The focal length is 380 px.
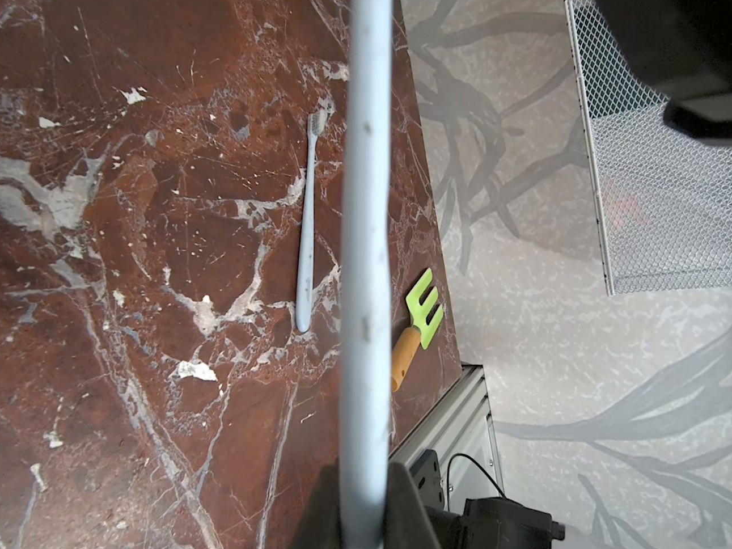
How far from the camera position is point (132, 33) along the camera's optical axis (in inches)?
8.86

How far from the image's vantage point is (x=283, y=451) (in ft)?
0.940

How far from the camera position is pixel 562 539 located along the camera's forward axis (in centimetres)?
29.1

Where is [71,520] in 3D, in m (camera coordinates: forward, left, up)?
(0.180, 0.139, -0.108)

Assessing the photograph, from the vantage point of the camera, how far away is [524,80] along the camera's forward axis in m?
0.541

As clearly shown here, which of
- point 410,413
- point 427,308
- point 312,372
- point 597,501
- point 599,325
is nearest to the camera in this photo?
point 312,372

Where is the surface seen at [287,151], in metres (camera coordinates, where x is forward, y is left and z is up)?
(0.322, 0.067, 0.098)

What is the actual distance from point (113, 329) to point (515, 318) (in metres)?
0.545

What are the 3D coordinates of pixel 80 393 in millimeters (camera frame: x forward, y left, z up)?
(187, 141, -55)

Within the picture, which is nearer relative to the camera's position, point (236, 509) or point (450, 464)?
point (236, 509)

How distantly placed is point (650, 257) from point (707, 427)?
23.6 centimetres

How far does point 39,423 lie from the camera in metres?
0.174

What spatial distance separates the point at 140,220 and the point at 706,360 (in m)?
0.626

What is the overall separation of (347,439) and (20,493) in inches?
7.40

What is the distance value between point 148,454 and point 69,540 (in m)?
0.044

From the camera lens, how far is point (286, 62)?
33.3 cm

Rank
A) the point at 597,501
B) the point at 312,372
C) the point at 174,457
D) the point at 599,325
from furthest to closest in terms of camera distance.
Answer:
1. the point at 597,501
2. the point at 599,325
3. the point at 312,372
4. the point at 174,457

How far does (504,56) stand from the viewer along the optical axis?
0.551 meters

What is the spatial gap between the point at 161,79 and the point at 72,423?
191 mm

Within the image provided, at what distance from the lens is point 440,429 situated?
19.49 inches

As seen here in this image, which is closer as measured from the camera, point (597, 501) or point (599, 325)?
point (599, 325)

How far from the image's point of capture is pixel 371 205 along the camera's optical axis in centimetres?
6.0
